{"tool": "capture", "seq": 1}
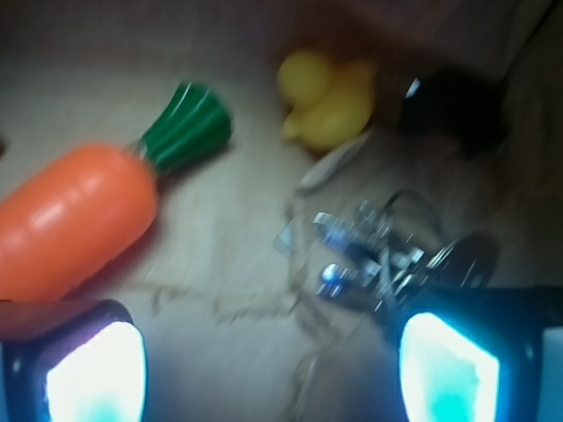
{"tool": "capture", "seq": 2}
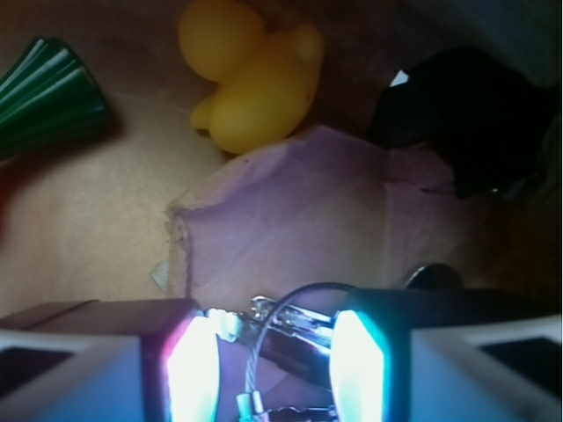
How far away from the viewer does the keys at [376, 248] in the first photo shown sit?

12 centimeters

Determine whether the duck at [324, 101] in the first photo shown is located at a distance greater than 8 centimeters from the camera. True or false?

true

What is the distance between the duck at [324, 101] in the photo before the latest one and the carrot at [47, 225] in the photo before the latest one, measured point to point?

8 centimeters

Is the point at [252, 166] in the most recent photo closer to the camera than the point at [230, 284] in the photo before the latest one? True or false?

true

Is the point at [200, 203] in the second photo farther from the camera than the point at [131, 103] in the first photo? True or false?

false

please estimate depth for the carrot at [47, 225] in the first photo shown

7 centimeters

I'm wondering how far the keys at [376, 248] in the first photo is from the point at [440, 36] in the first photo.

6 centimeters

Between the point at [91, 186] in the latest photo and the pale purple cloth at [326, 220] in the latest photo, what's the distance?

5 centimeters

